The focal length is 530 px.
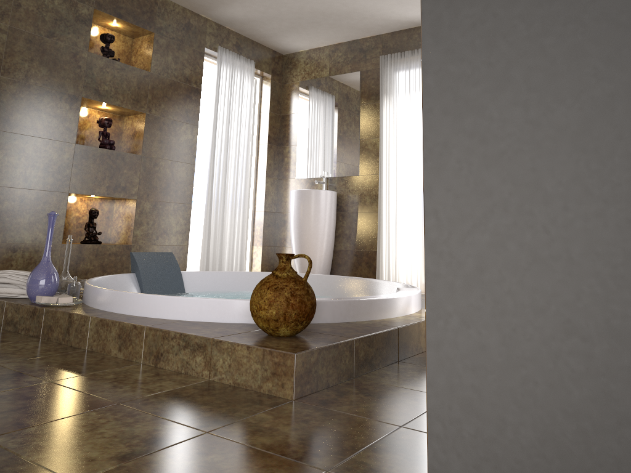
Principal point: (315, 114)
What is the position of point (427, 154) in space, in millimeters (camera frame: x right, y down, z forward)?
(161, 59, 765)

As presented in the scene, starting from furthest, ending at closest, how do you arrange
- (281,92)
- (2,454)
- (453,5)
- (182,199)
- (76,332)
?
1. (281,92)
2. (182,199)
3. (76,332)
4. (2,454)
5. (453,5)

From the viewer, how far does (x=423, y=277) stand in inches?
181

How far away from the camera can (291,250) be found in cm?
550

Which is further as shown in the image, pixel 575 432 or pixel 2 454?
pixel 2 454

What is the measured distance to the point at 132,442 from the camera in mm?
1164

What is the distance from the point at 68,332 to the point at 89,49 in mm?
2794

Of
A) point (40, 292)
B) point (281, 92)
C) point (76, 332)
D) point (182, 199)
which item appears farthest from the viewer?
point (281, 92)

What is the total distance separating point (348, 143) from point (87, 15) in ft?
8.72

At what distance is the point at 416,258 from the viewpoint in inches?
184

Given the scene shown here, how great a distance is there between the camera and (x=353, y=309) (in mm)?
2179

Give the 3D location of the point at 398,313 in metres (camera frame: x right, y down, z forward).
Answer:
(0.37, 0.88, 2.36)

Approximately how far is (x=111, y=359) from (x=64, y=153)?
227cm

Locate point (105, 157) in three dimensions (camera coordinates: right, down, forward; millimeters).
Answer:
(-1616, 337, 4089)

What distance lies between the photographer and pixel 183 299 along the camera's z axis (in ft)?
6.82

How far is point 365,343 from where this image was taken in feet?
6.08

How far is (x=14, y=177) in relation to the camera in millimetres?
3521

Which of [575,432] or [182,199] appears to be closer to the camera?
[575,432]

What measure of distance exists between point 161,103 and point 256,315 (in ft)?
10.3

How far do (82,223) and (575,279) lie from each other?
4.20 m

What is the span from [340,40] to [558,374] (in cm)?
514

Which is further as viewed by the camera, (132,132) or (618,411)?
(132,132)

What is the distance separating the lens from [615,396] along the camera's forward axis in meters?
0.58
